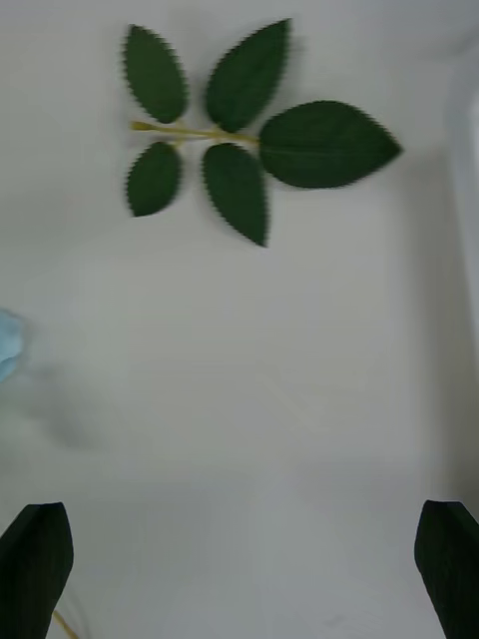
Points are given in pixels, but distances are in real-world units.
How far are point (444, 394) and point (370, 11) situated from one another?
0.20 metres

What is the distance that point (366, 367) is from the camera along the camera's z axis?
22.4 cm

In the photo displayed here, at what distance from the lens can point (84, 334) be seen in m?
0.25

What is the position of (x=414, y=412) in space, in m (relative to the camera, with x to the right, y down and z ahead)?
(0.103, 0.053, 0.224)

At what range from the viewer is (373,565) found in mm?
242

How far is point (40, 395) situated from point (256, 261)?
0.17 metres

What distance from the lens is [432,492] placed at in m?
0.23

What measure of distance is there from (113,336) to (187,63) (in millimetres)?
162

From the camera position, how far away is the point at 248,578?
10.11 inches

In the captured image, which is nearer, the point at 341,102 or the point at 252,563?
the point at 341,102

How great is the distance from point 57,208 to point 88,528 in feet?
0.71

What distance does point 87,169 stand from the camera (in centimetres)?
23.1

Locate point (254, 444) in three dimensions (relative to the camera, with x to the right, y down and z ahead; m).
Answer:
(0.013, 0.076, 0.241)

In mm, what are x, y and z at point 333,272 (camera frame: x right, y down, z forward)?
(55, -27, 218)

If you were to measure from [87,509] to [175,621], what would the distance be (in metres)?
0.10

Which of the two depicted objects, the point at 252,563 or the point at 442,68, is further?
the point at 252,563

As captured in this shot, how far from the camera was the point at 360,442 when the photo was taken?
231mm

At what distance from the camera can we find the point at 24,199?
0.24 meters

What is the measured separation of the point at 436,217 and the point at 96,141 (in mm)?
195

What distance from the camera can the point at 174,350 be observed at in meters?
0.24

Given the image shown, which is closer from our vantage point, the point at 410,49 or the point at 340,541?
the point at 410,49
